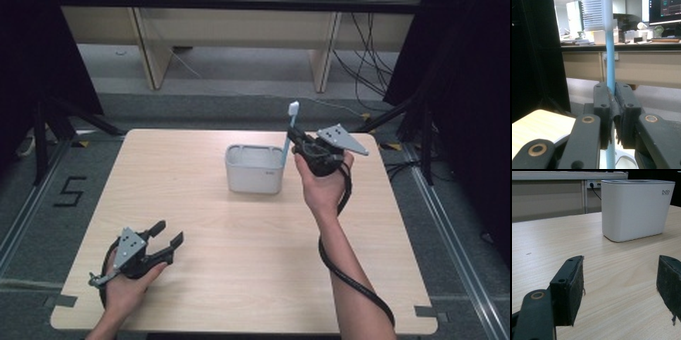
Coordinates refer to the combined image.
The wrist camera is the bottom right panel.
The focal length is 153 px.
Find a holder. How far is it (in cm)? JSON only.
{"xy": [637, 208], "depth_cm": 29.0}
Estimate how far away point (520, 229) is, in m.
0.362
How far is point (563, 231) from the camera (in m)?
0.359
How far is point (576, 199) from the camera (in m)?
1.623
